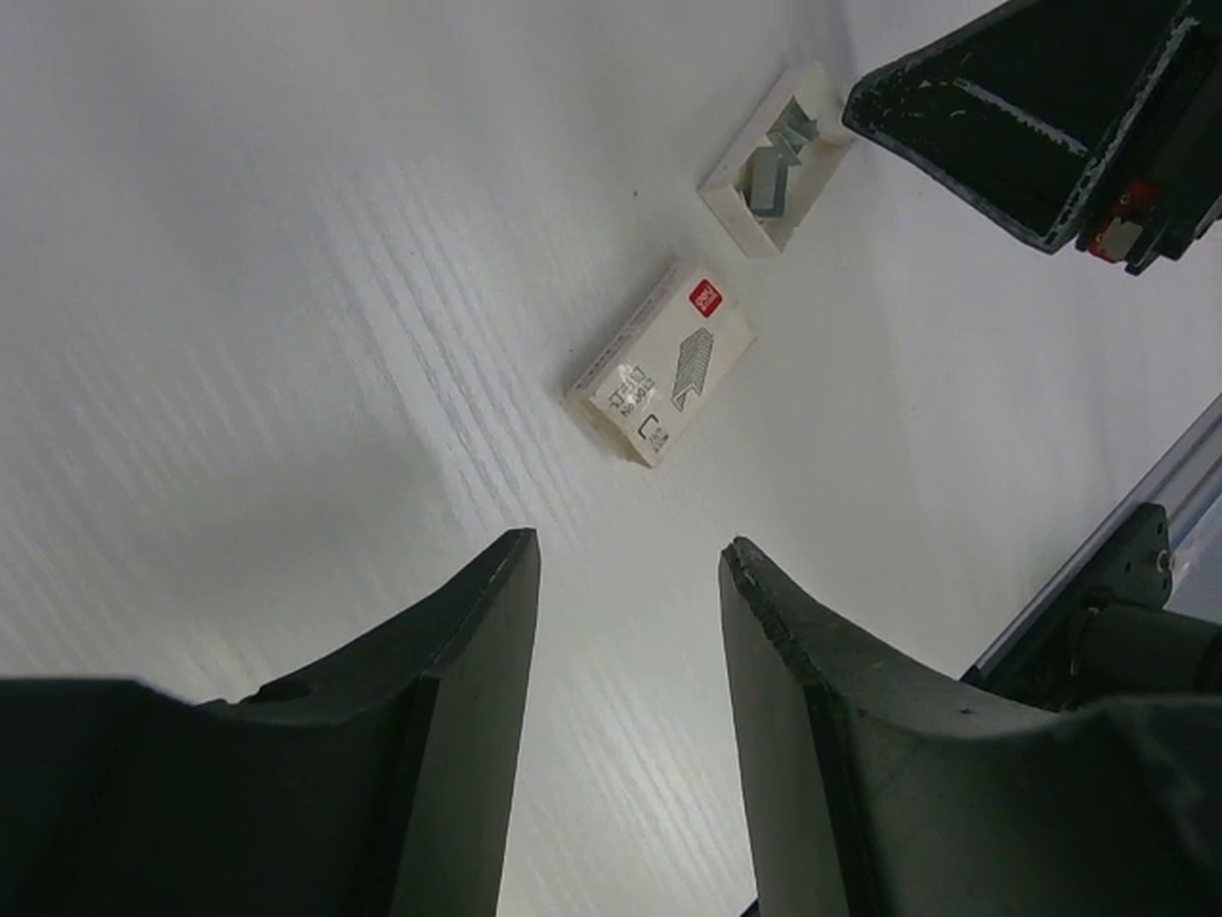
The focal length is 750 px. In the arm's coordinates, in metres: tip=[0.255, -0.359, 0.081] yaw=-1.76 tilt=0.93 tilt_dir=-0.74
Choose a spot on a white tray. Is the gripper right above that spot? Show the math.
White tray: at (816, 100)
Going straight down, the gripper lands at: (492, 508)
Offset right in the picture ≈ 0.105 m
Offset up in the picture ≈ 0.121 m
Picture right, in the arm's axes = (cos(yaw), sin(yaw)) = (cos(-1.76), sin(-1.76)) = (-0.188, -0.982)
Picture up, in the arm's axes = (-sin(yaw), cos(yaw)) = (0.982, -0.188)
Move = offset right × picture right + offset up × picture up = 0.105 × (-0.188, -0.982) + 0.121 × (0.982, -0.188) = (0.099, -0.126) m
Target = tip + move = (0.255, -0.359) + (0.099, -0.126) = (0.354, -0.485) m
Length of the move = √(0.099² + (-0.126)²) = 0.160 m
Lined up (within 0.02 m)? 0.160 ≥ 0.02, so no
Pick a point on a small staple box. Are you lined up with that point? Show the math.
Small staple box: at (663, 362)
Going straight down, the gripper lands at: (492, 508)
Offset right in the picture ≈ 0.043 m
Offset up in the picture ≈ 0.039 m
Picture right, in the arm's axes = (cos(yaw), sin(yaw)) = (cos(-1.76), sin(-1.76)) = (-0.188, -0.982)
Picture up, in the arm's axes = (-sin(yaw), cos(yaw)) = (0.982, -0.188)
Move = offset right × picture right + offset up × picture up = 0.043 × (-0.188, -0.982) + 0.039 × (0.982, -0.188) = (0.030, -0.050) m
Target = tip + move = (0.255, -0.359) + (0.030, -0.050) = (0.285, -0.409) m
Length of the move = √(0.030² + (-0.050)²) = 0.058 m
Lined up (within 0.02 m)? 0.058 ≥ 0.02, so no
